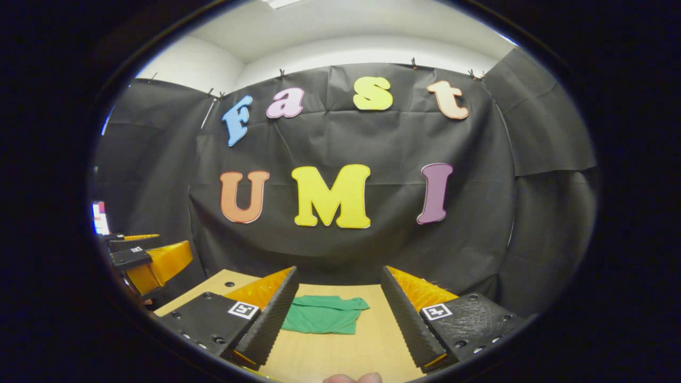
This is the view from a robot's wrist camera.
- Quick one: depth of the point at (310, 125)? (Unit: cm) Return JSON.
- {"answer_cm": 79.6}
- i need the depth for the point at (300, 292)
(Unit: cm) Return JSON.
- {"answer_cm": 64.8}
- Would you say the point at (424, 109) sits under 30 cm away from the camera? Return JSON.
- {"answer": false}
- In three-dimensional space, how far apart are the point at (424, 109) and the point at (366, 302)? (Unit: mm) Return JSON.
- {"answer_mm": 1104}
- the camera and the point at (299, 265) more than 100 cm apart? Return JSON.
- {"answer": false}
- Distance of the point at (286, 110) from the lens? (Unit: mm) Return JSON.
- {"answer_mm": 843}
